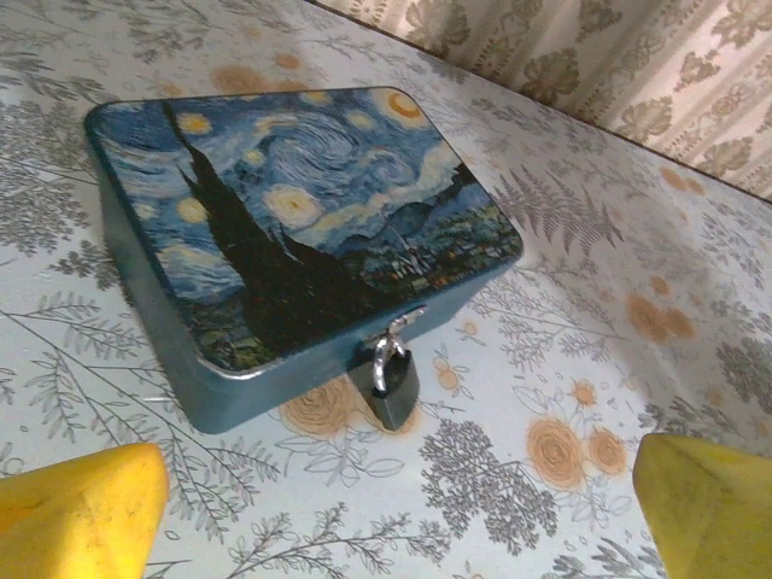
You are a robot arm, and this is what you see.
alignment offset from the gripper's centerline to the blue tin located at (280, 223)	left: 47 millimetres, up: 13 millimetres
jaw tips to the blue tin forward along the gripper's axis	113 millimetres
